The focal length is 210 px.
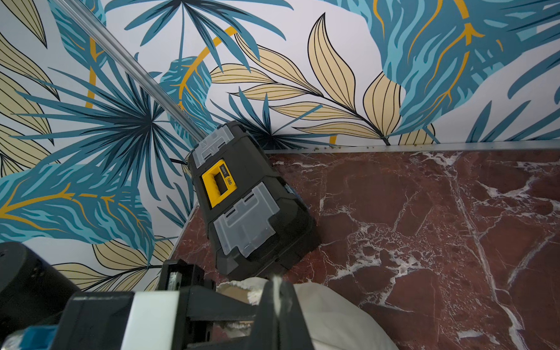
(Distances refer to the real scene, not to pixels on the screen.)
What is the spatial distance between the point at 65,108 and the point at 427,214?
34.71 inches

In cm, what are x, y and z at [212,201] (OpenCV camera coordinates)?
(-15.4, 5.6, 49.0)

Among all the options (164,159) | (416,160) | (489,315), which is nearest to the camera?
(489,315)

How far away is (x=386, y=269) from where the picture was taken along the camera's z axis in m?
0.440

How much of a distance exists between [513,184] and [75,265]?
1.016m

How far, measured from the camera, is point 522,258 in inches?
14.48

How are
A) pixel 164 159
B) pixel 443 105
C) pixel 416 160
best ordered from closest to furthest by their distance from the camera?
pixel 443 105 → pixel 416 160 → pixel 164 159

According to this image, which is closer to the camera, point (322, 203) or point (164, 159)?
point (322, 203)

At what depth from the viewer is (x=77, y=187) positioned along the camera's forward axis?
21.68 inches

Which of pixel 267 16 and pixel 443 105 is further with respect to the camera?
pixel 443 105

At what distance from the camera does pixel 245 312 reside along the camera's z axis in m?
0.171

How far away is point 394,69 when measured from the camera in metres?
0.435

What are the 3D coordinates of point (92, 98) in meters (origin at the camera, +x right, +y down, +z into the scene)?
(-0.509, -0.195, 0.570)

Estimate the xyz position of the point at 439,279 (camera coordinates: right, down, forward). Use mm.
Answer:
(290, 178, 399)

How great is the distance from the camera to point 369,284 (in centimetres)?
43.9

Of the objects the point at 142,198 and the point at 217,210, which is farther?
the point at 142,198

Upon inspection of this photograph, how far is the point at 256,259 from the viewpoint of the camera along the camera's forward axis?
16.14 inches

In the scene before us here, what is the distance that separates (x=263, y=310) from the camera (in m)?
0.076

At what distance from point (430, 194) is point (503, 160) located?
0.151m

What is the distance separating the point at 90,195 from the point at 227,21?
55.2 cm

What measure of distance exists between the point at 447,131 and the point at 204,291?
23.69 inches

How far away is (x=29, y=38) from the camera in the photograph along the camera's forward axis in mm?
465

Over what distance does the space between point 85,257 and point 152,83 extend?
0.509 m
